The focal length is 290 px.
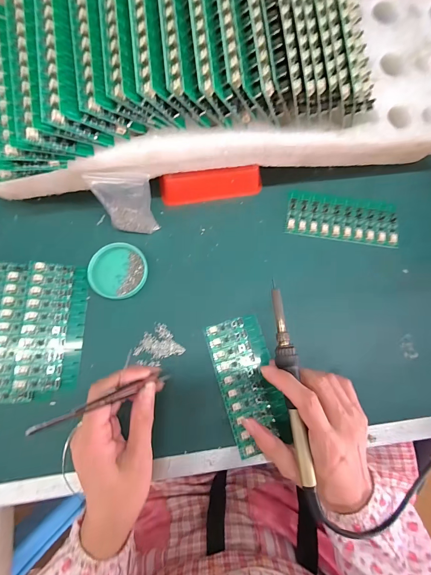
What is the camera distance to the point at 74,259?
1.148ft

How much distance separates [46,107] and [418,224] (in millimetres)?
426

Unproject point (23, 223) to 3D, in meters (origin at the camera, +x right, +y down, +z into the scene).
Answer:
(-0.247, -0.083, 0.369)

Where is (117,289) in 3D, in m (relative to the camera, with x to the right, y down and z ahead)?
(-0.116, 0.002, 0.340)

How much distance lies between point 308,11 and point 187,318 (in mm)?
310

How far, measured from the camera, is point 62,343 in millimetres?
318

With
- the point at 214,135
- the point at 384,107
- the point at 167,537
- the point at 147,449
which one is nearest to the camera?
the point at 147,449

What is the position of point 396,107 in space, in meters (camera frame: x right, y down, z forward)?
(0.200, -0.199, 0.317)

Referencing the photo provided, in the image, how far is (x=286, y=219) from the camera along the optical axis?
366 mm

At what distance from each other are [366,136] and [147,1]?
9.60 inches

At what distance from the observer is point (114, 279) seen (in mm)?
345

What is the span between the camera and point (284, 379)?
251 millimetres

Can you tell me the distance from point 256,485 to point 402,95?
524 mm

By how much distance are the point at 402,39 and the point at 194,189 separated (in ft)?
0.929

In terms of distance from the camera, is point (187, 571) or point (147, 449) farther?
point (187, 571)

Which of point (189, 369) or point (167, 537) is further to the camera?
point (167, 537)

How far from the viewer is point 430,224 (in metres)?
0.366

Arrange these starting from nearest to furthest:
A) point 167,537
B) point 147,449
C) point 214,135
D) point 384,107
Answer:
point 147,449 < point 214,135 < point 384,107 < point 167,537

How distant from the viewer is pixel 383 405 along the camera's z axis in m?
0.324

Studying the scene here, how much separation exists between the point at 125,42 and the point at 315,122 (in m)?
0.185

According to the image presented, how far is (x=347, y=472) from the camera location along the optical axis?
0.247 metres

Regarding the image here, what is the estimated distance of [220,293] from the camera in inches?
13.56

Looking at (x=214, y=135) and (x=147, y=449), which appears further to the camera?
(x=214, y=135)
